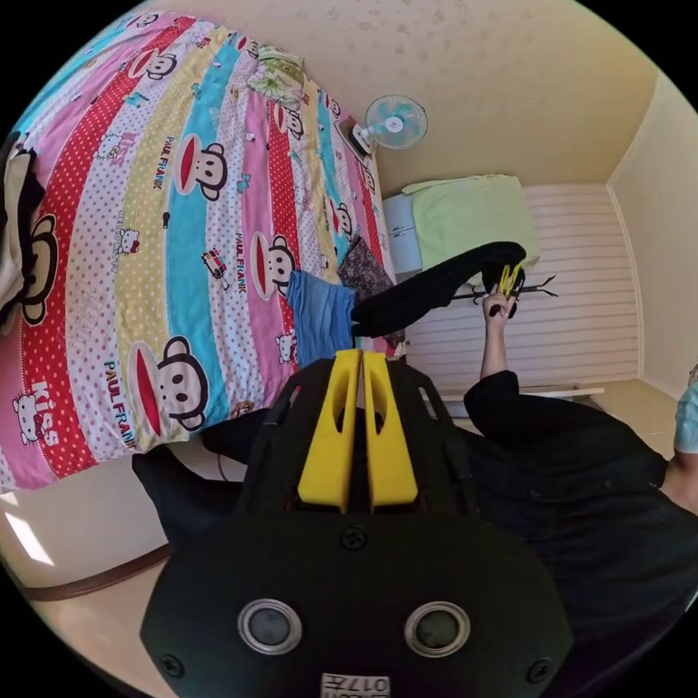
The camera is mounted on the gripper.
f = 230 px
| farther from lens, pixel (x=305, y=170) or pixel (x=445, y=317) | Pixel (x=445, y=317) |
| farther of pixel (x=262, y=484) and pixel (x=193, y=396) | Pixel (x=193, y=396) |
| farther object (pixel (x=175, y=230) | pixel (x=327, y=283)) | Pixel (x=327, y=283) |
| estimated depth of pixel (x=251, y=260) | 48.7 centimeters |
